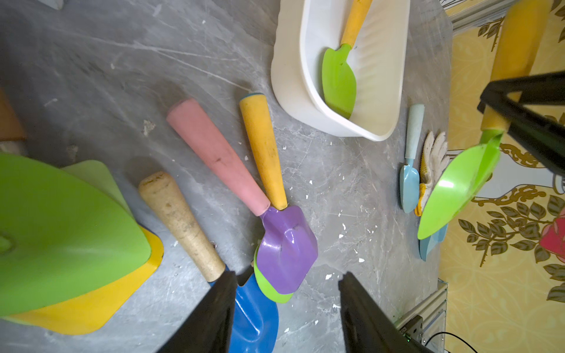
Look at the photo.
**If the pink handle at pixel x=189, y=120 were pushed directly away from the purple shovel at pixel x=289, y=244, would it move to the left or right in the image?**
left

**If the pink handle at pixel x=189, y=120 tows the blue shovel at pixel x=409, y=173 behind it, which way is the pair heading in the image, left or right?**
left

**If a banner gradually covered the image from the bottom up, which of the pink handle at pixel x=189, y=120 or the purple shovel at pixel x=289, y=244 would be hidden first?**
the purple shovel

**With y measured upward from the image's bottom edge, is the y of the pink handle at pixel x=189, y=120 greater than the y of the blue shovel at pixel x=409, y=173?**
yes

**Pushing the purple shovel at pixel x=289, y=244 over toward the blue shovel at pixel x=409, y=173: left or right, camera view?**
right

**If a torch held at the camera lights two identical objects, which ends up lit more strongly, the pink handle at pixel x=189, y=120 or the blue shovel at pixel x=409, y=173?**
the pink handle

